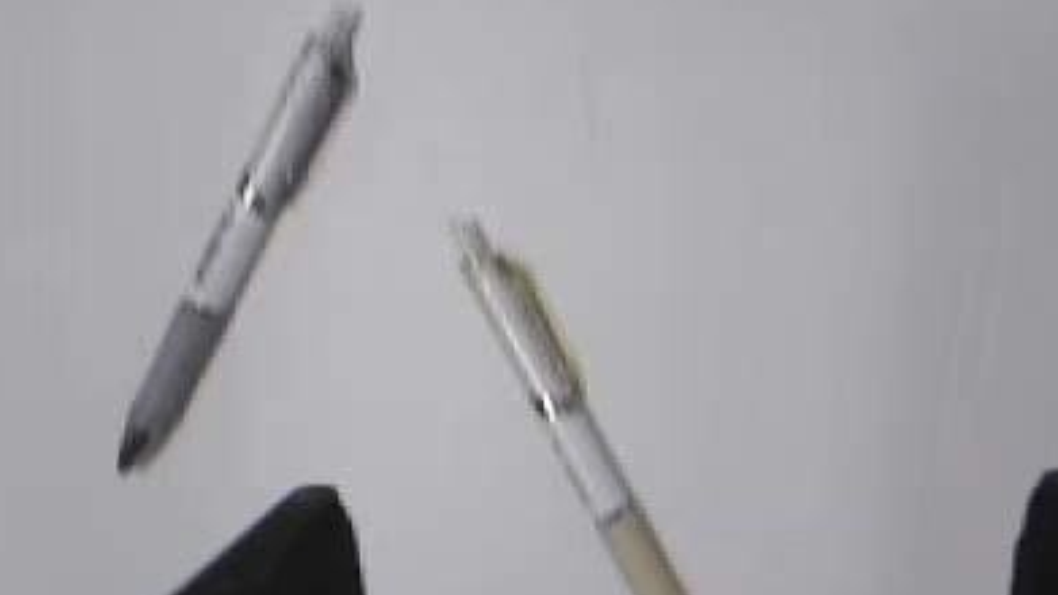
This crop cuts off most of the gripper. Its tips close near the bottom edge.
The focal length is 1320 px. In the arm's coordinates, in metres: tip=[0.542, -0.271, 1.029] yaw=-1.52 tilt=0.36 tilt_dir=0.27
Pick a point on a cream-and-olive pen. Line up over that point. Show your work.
Cream-and-olive pen: pixel (501, 288)
Going straight down, the gripper lands at: (746, 334)
Offset right in the picture ≈ -0.066 m
Offset up in the picture ≈ 0.013 m
Picture right, in the arm's axes = (cos(yaw), sin(yaw)) = (cos(-1.52), sin(-1.52)) = (0.051, -0.999)
Picture up, in the arm's axes = (-sin(yaw), cos(yaw)) = (0.999, 0.051)
Move = offset right × picture right + offset up × picture up = -0.066 × (0.051, -0.999) + 0.013 × (0.999, 0.051) = (0.010, 0.067) m
Target = tip + move = (0.542, -0.271) + (0.010, 0.067) = (0.552, -0.204) m
Distance to move = √(0.010² + 0.067²) = 0.068 m
Lined up to begin with (within 0.02 m)? 0.068 ≥ 0.02, so no
